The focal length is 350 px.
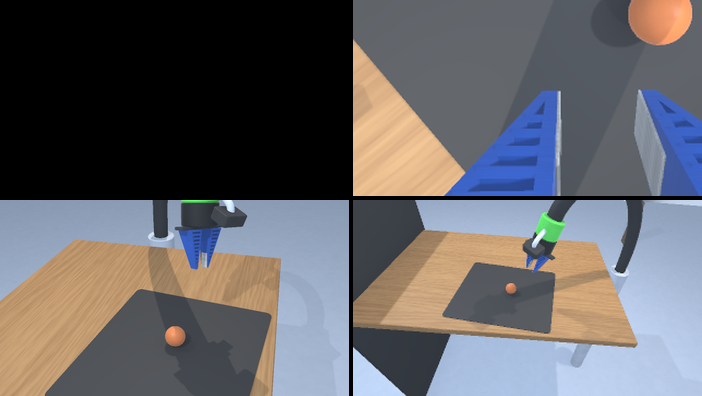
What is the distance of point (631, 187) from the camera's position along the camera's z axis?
29.6 centimetres

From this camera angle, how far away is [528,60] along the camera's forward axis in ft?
0.83

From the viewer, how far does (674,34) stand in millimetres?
217

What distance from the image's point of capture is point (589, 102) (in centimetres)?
26.8

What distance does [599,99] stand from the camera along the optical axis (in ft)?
0.88
